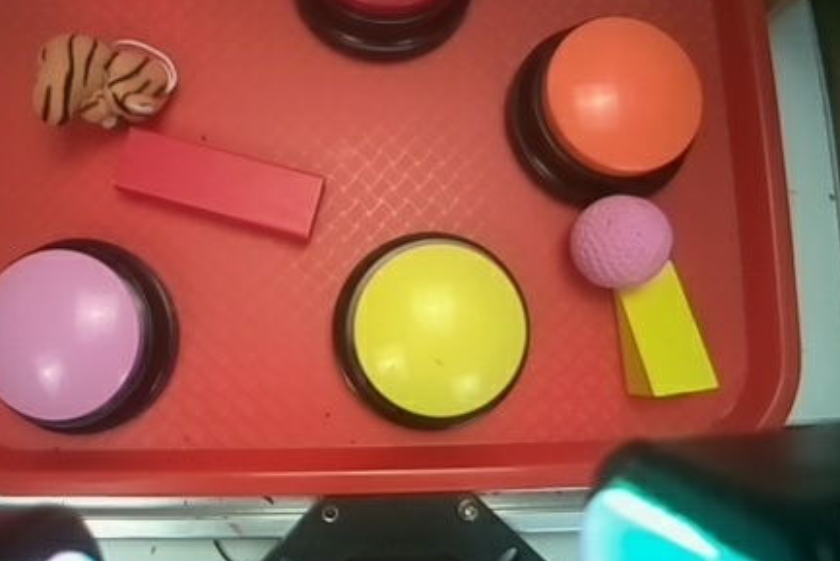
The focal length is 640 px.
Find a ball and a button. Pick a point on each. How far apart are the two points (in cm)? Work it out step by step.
Ball: at (619, 243), depth ≈ 26.4 cm
Button: at (63, 336), depth ≈ 25.6 cm
Gap across the image ≈ 23.1 cm
Depth gap = 26.4 − 25.6 = 0.8 cm
Total distance = √(gap across the image² + depth gap²) = √(23.1² + 0.8²) = 23.1 cm
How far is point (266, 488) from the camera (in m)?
0.28
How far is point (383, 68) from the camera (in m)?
0.30
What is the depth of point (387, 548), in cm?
27.0
